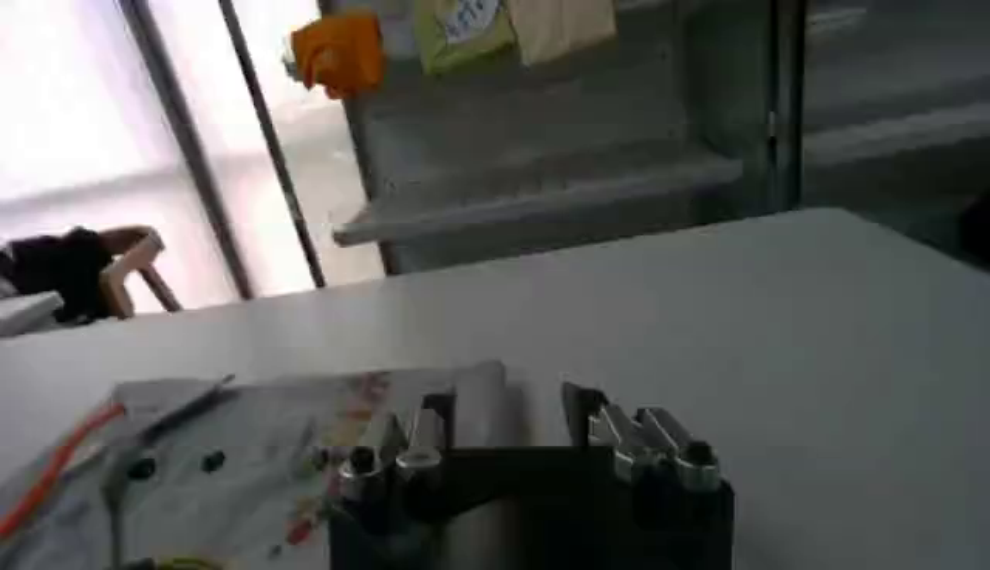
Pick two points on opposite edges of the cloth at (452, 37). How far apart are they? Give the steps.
Physical size ≈ 19.2 cm
Endpoints: (416, 37), (514, 37)
Size in pixels = 514 - 416 = 98 px
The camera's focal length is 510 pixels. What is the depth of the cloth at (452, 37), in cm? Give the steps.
Distance from the camera = focal length × physical size / size in pixels = 510 × 19.2 / 98 = 99.9 cm
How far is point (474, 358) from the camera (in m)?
0.397
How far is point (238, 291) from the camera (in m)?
1.943
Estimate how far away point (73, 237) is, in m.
1.670
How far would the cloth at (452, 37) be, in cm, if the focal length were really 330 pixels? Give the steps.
Distance from the camera = focal length × physical size / size in pixels = 330 × 19.2 / 98 = 64.7 cm
